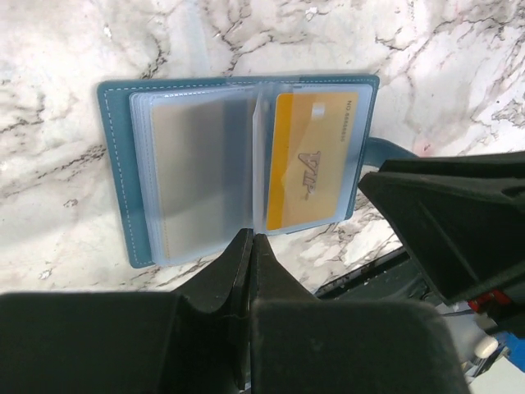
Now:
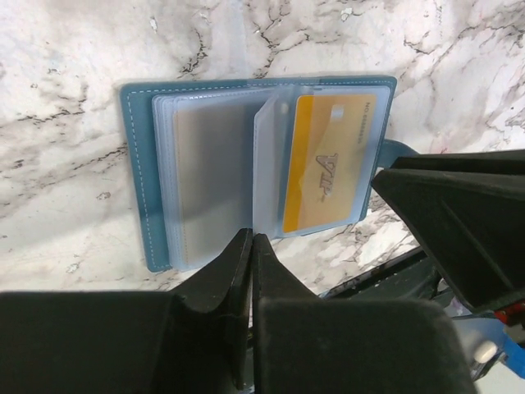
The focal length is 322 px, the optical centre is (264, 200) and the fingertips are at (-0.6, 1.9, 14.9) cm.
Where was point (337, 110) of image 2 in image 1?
[318, 108]
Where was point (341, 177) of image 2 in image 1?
[325, 175]
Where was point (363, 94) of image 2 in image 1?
[345, 92]
